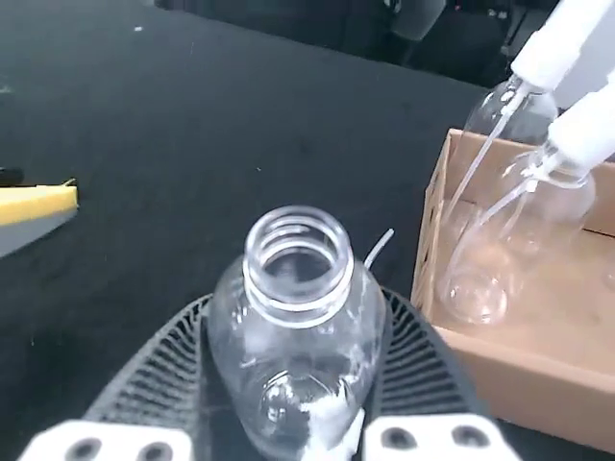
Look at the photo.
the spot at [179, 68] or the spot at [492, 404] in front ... The spot at [492, 404]
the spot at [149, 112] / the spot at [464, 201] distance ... 22.6cm
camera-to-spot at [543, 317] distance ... 23.0cm
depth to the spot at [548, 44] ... 19.0cm
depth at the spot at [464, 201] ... 25.9cm
